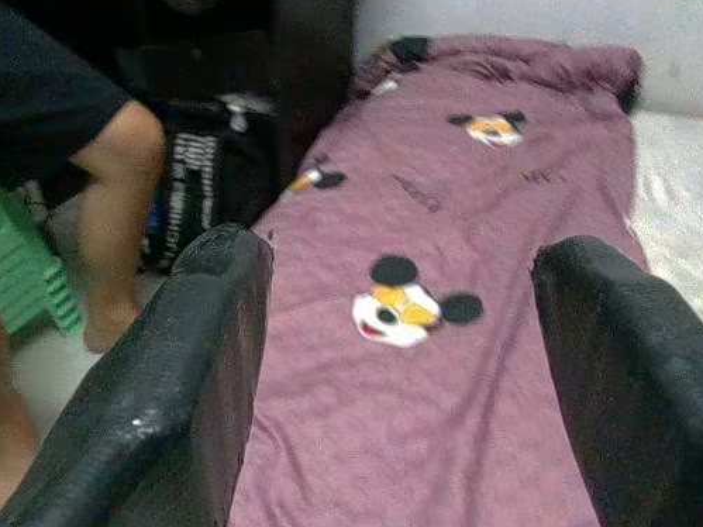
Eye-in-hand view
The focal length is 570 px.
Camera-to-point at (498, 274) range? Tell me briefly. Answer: Maybe 66.9 cm.
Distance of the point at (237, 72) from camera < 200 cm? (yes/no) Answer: yes
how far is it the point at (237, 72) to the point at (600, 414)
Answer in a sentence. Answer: I'd say 107.6 cm.
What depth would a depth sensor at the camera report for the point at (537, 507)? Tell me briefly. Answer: Maybe 43.4 cm.
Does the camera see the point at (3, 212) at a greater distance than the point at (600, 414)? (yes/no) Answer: yes
